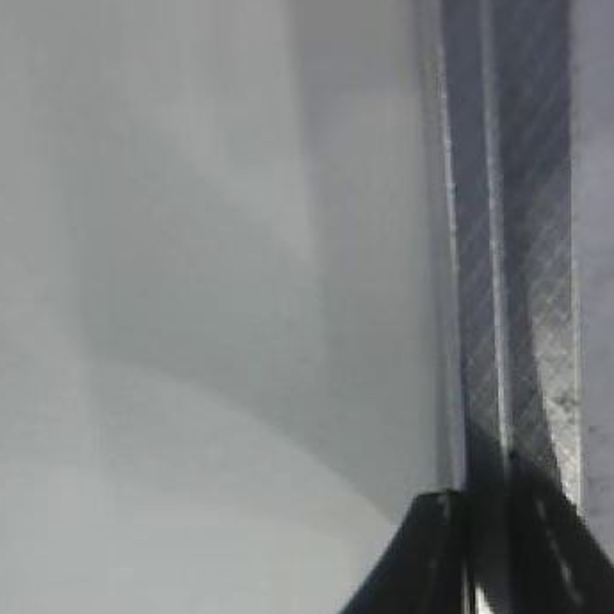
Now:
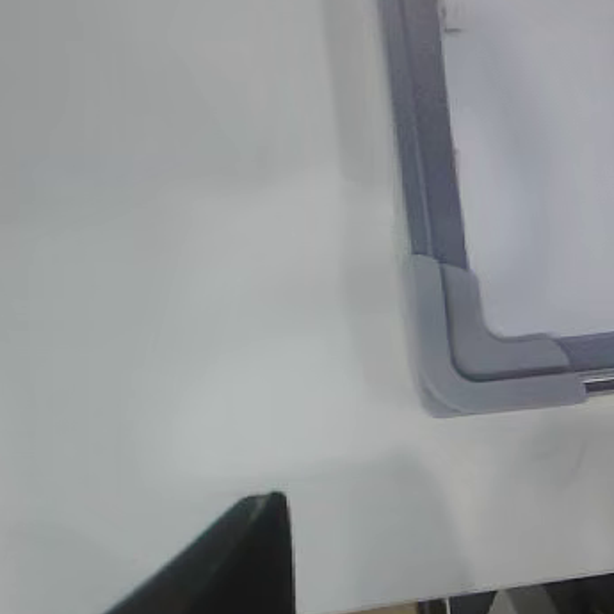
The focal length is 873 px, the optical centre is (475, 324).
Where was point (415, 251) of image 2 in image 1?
out of view
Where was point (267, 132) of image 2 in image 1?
out of view
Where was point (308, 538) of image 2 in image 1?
out of view
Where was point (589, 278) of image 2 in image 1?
out of view
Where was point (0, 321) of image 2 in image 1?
out of view
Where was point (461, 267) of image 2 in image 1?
out of view
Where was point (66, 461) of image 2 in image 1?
out of view
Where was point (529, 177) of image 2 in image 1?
out of view
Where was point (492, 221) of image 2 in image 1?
out of view
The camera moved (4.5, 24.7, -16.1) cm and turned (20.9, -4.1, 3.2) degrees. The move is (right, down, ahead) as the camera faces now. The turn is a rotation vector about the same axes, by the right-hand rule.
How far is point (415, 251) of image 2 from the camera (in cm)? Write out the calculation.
In image 1: out of view, so can't triangulate
Estimated depth ≈ 25.2 cm
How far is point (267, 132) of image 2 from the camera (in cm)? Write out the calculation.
In image 1: out of view, so can't triangulate
Estimated depth ≈ 25.6 cm
